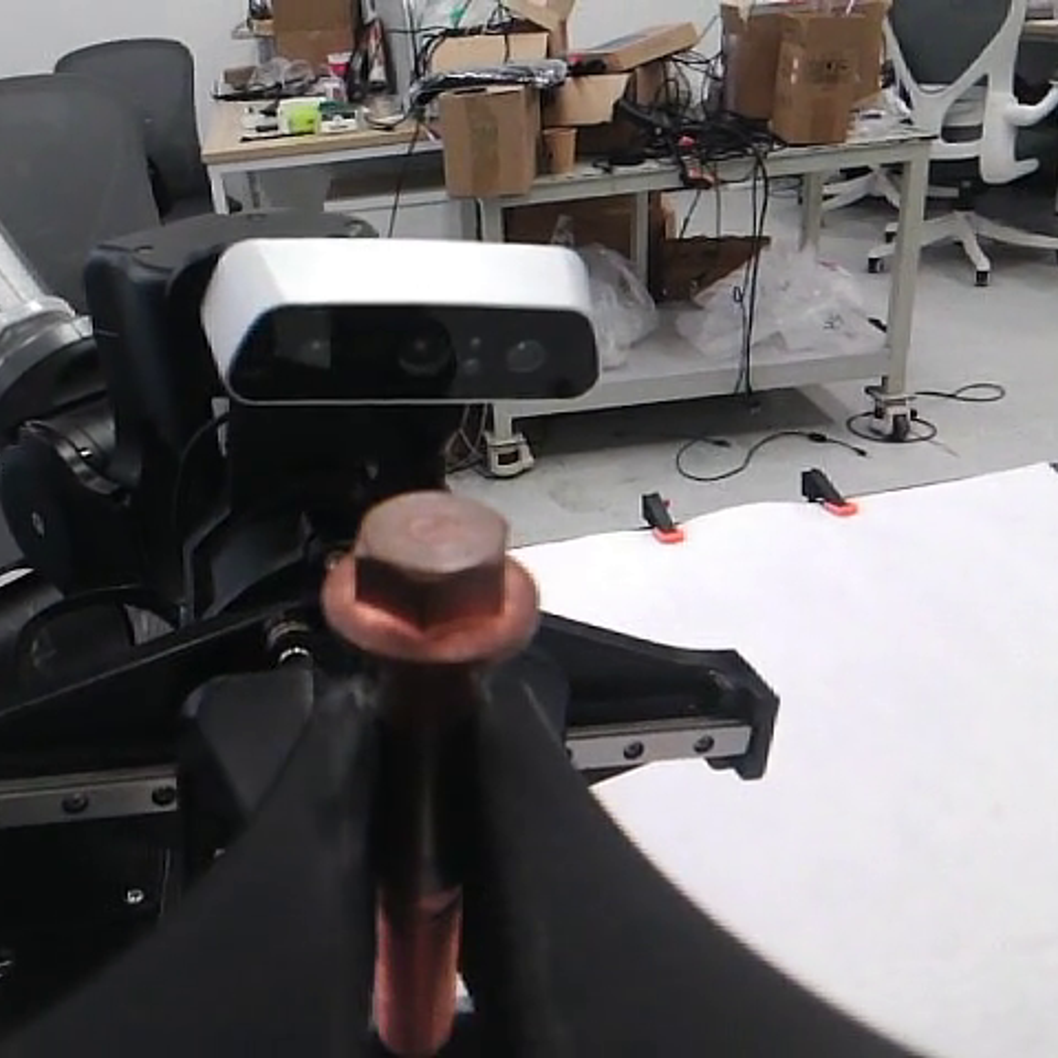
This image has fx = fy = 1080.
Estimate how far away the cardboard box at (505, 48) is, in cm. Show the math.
Physical span ≈ 26.2 cm
Opposite edges: (431, 56), (547, 44)
Span in pixels = √((547 − 431)² + (56 − 44)²) = 117 px
Distance from the camera = focal length × physical span / span in pixels = 1080 × 26.2 / 117 = 241.8 cm
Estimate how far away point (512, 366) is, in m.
0.192
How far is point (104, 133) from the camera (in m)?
2.298
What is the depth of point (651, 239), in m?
2.664
